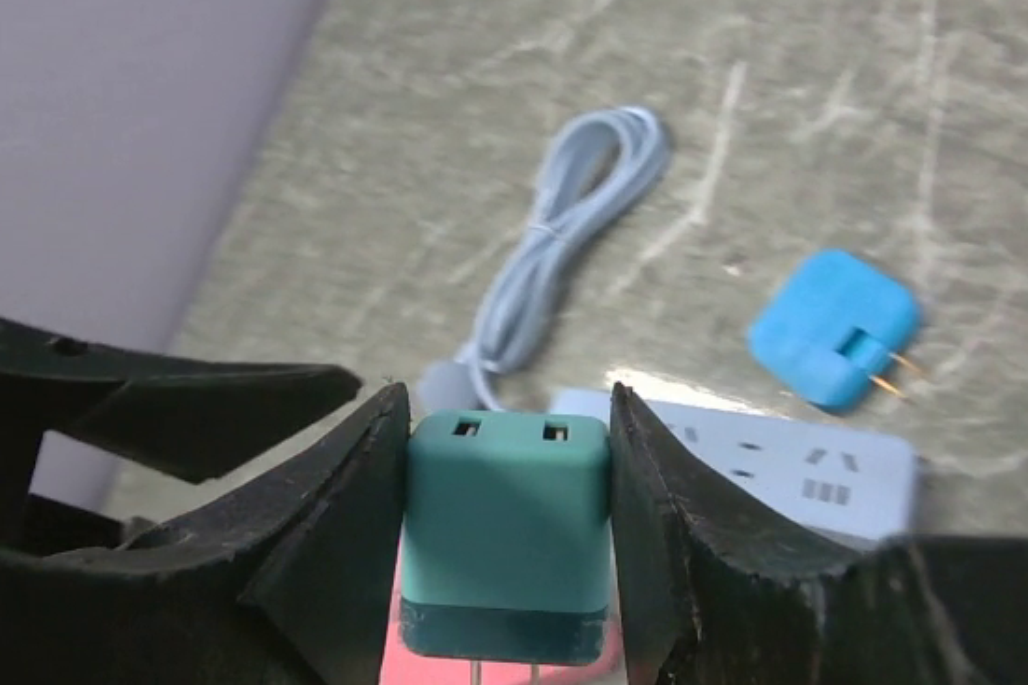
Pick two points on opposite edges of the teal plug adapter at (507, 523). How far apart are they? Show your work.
Actual size ≈ 4.9 cm
Edge pixels: (502, 660), (512, 412)
Size in pixels = sqrt((512 - 502)^2 + (660 - 412)^2) = 248 px
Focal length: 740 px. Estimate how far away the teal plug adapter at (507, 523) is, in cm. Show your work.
Distance = focal length * actual size / size in pixels = 740 * 4.9 / 248 = 14.6 cm
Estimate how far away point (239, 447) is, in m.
0.235
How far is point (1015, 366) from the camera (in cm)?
29.9
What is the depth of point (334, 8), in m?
0.705
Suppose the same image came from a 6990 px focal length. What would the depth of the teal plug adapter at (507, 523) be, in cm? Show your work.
Distance = focal length * actual size / size in pixels = 6990 * 4.9 / 248 = 138.1 cm
